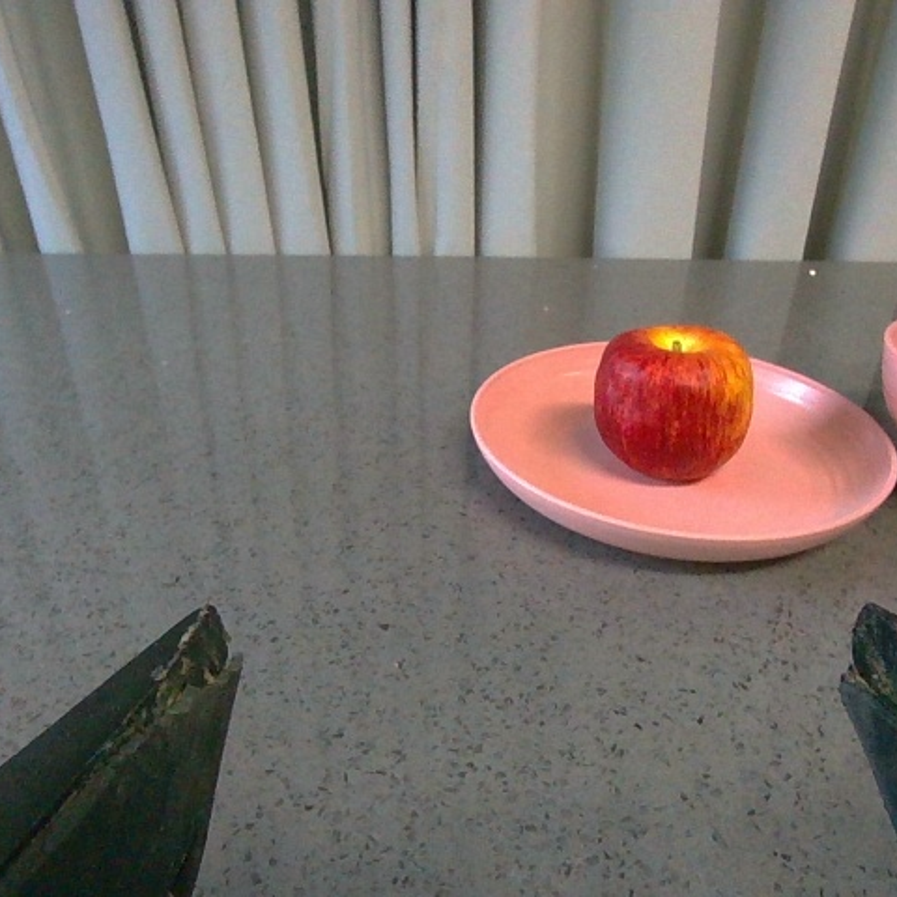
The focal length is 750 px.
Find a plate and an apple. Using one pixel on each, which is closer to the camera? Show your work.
Plate: pixel (815, 468), depth ≈ 35.3 cm
Apple: pixel (673, 387), depth ≈ 31.1 cm
Comparison: 31.1 < 35.3
Closer to the camera: apple
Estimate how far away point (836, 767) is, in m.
0.218
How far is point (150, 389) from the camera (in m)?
0.449
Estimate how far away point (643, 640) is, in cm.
26.4
